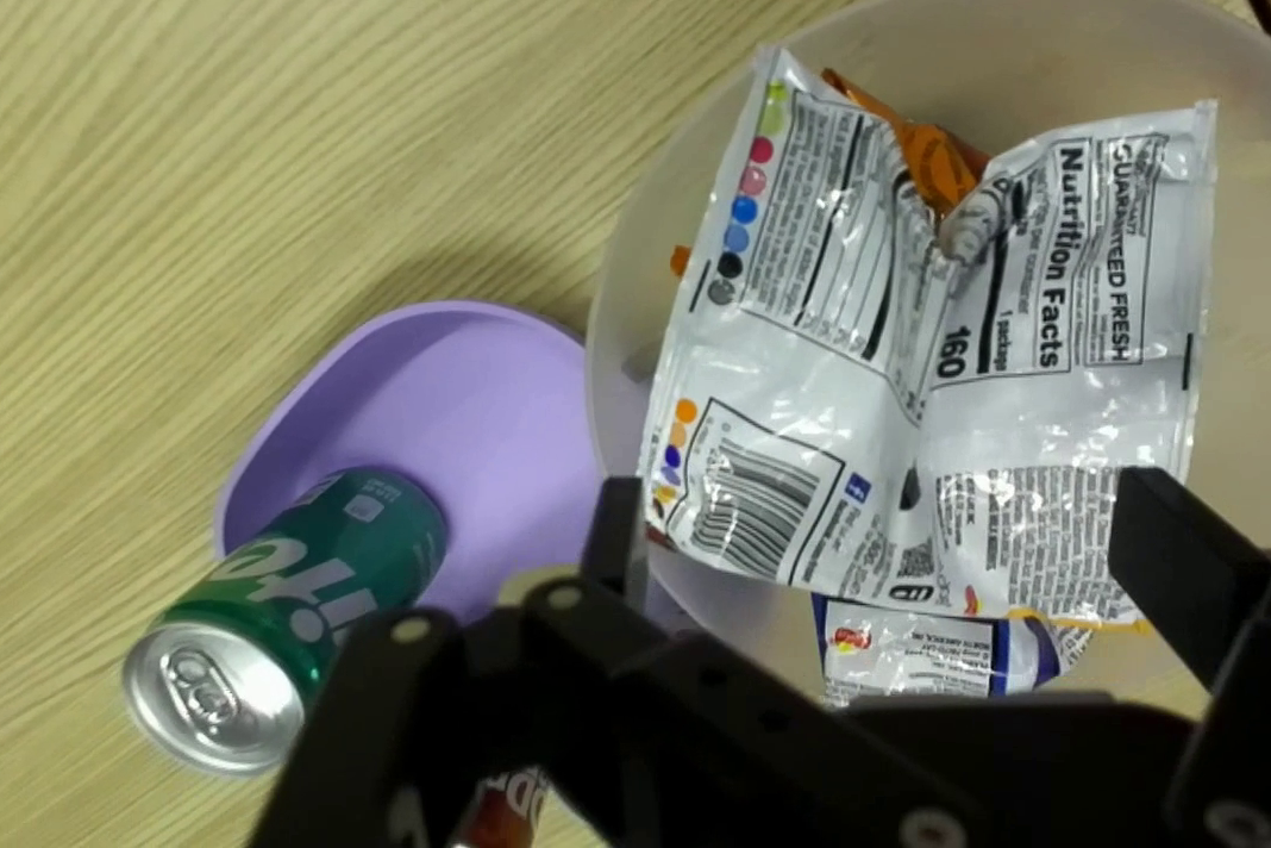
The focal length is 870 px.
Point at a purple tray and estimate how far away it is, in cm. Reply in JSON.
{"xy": [440, 399], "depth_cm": 32.1}
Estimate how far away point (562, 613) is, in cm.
10.7
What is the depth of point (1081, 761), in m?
0.084
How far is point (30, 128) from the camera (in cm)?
29.6
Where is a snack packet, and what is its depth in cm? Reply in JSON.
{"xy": [869, 482], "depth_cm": 19.2}
